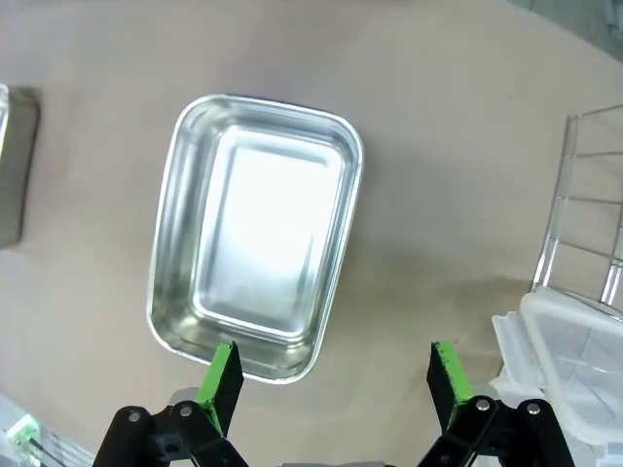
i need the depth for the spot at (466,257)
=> I'd say 0.259 m.
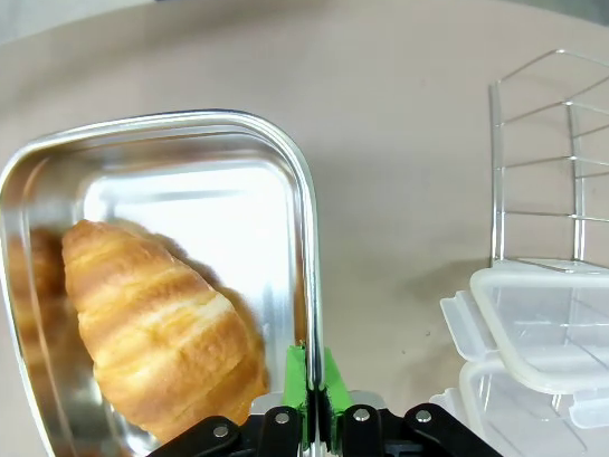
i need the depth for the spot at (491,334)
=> I'd say 0.215 m.
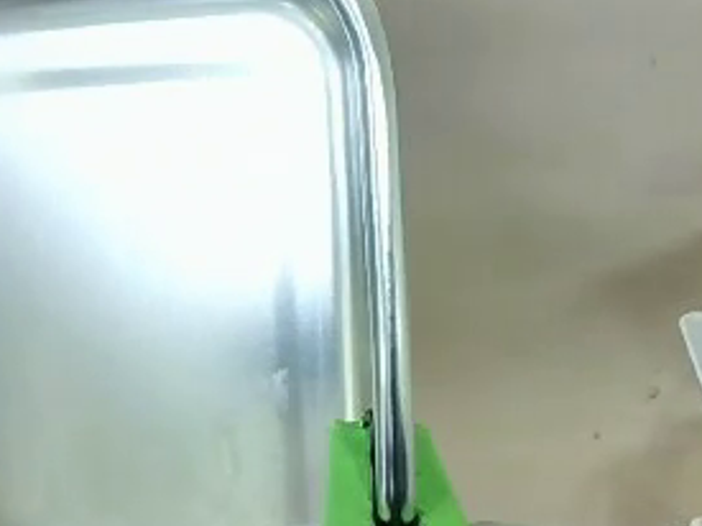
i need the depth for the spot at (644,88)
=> I'd say 0.313 m.
